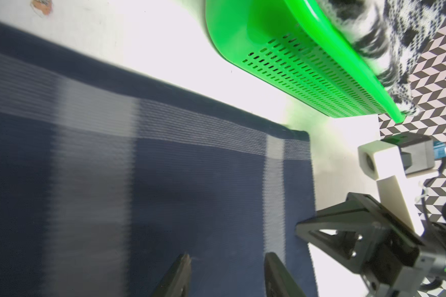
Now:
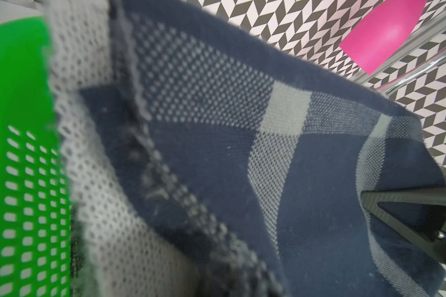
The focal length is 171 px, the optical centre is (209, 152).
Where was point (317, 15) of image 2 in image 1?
out of view
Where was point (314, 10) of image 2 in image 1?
out of view
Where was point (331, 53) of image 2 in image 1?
out of view
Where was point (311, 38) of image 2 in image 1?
out of view
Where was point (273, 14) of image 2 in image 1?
out of view
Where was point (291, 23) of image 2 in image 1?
out of view
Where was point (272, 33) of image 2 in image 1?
out of view
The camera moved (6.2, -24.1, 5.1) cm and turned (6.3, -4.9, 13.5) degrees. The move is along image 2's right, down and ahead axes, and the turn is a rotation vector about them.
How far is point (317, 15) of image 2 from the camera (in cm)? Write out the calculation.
In image 1: out of view, so can't triangulate
Estimated depth ≈ 33.4 cm
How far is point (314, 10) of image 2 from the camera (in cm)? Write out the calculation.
In image 1: out of view, so can't triangulate
Estimated depth ≈ 32.2 cm
